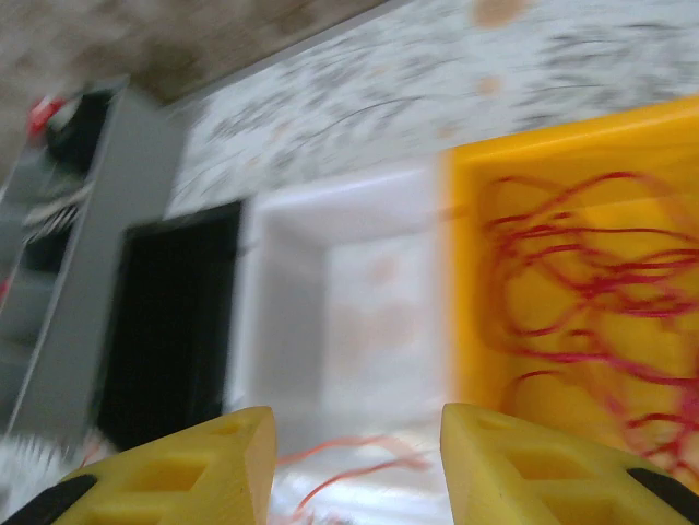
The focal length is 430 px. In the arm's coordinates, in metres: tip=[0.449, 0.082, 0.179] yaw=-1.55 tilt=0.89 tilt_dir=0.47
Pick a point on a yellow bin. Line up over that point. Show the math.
Yellow bin: at (464, 275)
Where the gripper would land: (500, 413)
Error right in the picture: about 0.006 m (as if seen from straight overhead; perspective puts the point's pixel left of the landing spot)
Error up in the picture: about 0.058 m
Picture right, in the arm's axes = (cos(yaw), sin(yaw)) = (cos(-1.55), sin(-1.55)) = (0.021, -1.000)
Picture up, in the arm's axes = (-sin(yaw), cos(yaw)) = (1.000, 0.021)
Move = error right * picture right + error up * picture up = 0.006 * (0.021, -1.000) + 0.058 * (1.000, 0.021) = (0.058, -0.005) m
Goal = tip + move = (0.449, 0.082) + (0.058, -0.005) = (0.507, 0.077) m
Distance to move = sqrt(0.058^2 + (-0.005)^2) = 0.058 m
Lined up already (within 0.02 m)? 0.058 >= 0.02, so no
